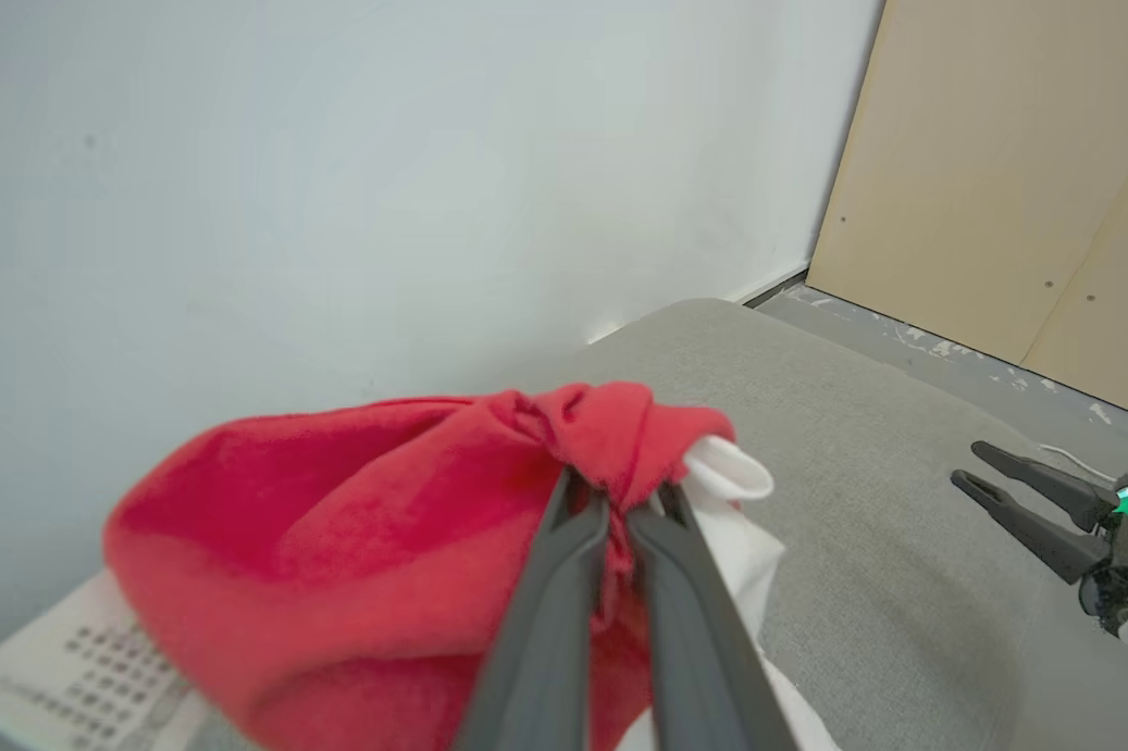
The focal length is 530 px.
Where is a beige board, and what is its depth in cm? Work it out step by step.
Position in the image: (1023, 78)
Edge pixels: (865, 80), (1125, 179)
Span in the image = sqrt((1125 - 865)^2 + (179 - 80)^2) = 278 px
Physical span ≈ 51.1 cm
Depth = focal length * physical span / span in the image = 530 * 51.1 / 278 = 97.4 cm
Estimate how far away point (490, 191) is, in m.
0.655
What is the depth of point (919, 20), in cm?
99.7
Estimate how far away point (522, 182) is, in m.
0.680
